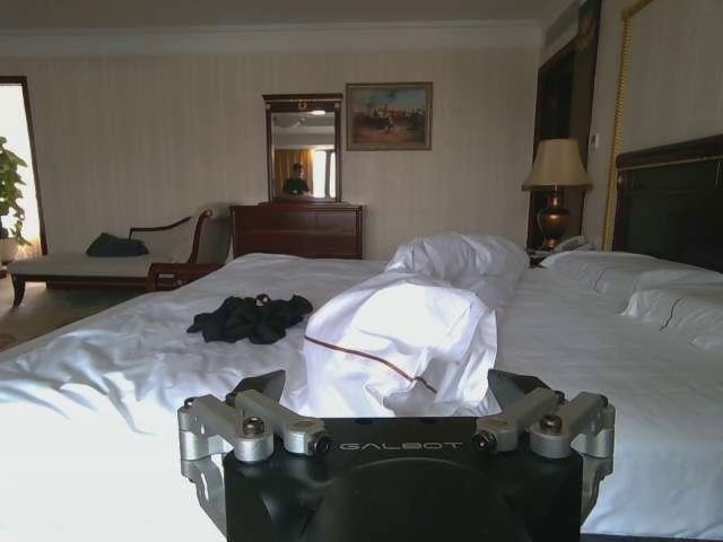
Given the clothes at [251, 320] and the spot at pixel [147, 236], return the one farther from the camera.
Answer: the spot at pixel [147, 236]
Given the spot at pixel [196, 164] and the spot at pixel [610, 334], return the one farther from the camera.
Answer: the spot at pixel [196, 164]
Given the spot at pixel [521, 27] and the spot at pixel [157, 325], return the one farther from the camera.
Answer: the spot at pixel [521, 27]
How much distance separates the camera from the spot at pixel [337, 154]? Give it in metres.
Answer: about 4.17 meters
